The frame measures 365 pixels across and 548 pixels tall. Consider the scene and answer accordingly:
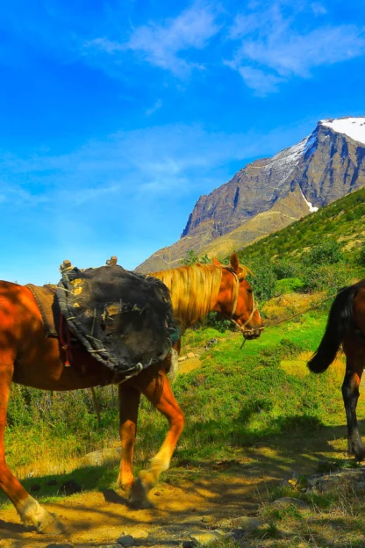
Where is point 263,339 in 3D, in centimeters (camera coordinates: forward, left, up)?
(1312, -244, -197)

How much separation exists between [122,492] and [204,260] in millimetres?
15021

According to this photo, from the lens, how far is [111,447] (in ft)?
24.1

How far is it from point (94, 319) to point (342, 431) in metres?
5.29

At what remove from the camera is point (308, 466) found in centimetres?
603

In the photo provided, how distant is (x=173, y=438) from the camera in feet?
15.1

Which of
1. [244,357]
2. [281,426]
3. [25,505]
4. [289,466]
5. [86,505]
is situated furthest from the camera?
[244,357]

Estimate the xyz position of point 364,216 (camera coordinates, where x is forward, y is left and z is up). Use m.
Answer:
(33.44, -13.95, 4.40)

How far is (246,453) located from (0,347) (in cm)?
428

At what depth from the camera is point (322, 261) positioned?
2241cm

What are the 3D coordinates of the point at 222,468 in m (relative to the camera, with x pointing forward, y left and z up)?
(5.91, -0.54, -2.63)

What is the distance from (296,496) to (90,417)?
555 centimetres

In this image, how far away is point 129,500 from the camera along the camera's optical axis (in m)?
4.61

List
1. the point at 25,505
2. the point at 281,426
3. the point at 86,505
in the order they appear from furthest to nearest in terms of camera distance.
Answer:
1. the point at 281,426
2. the point at 86,505
3. the point at 25,505

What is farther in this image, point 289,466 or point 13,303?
point 289,466

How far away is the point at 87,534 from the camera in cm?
402

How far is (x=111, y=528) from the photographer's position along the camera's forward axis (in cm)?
414

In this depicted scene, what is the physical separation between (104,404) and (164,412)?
569 cm

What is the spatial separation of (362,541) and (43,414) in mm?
7434

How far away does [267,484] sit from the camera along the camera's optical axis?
5285mm

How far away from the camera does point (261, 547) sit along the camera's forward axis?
9.84ft

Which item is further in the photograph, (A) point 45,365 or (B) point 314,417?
(B) point 314,417

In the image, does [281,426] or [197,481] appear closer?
[197,481]
